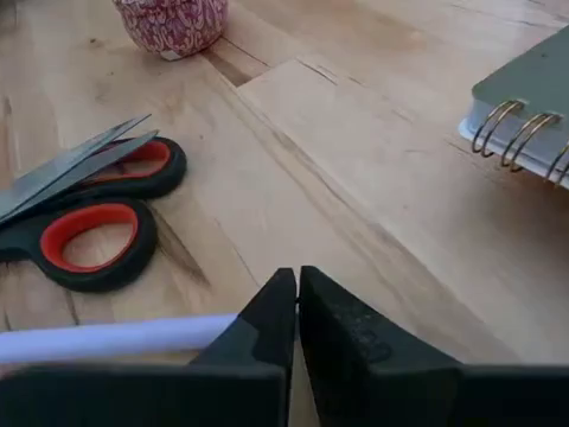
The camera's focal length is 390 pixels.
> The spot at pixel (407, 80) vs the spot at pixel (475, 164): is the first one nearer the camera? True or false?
false
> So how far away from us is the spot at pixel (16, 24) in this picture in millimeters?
The camera's distance to the spot at pixel (16, 24) comes out to 325 mm.
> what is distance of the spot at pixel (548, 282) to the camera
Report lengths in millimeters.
In camera coordinates, the spot at pixel (548, 282) has a depth of 106 mm.
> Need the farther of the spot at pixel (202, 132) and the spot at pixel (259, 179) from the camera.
Between the spot at pixel (202, 132) and the spot at pixel (259, 179), the object deeper in the scene is the spot at pixel (202, 132).
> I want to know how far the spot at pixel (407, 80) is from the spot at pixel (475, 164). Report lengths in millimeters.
The straight-line distance between the spot at pixel (407, 80) and the spot at pixel (475, 164) is 54 mm.
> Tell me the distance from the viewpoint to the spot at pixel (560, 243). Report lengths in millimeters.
The camera's distance to the spot at pixel (560, 243) comes out to 112 mm.
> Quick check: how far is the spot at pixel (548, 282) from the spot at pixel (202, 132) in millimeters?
A straight line from the spot at pixel (548, 282) to the spot at pixel (202, 132) would be 141 mm long.
